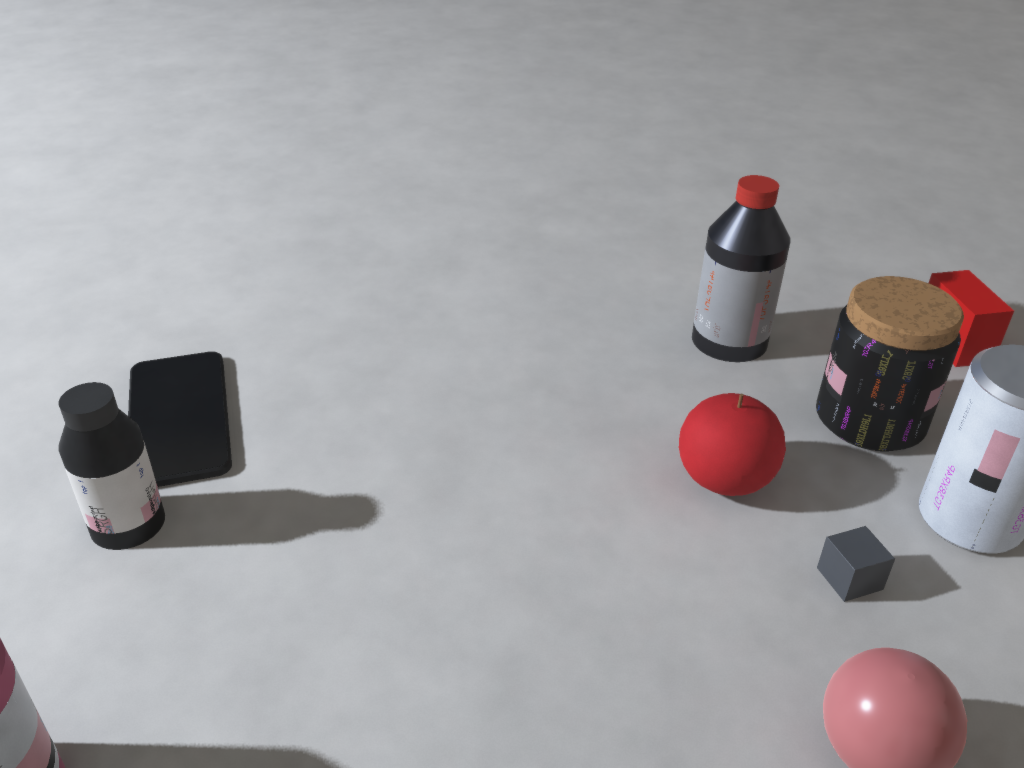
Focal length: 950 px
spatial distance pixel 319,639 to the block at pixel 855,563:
31.7 cm.
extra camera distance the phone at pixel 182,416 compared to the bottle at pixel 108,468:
13.1 cm.
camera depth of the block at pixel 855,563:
55.9 cm.
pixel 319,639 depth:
54.5 cm.
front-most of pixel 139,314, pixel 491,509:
Pixel 491,509.
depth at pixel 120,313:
81.0 cm.
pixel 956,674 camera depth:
53.2 cm.
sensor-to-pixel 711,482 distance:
61.7 cm.
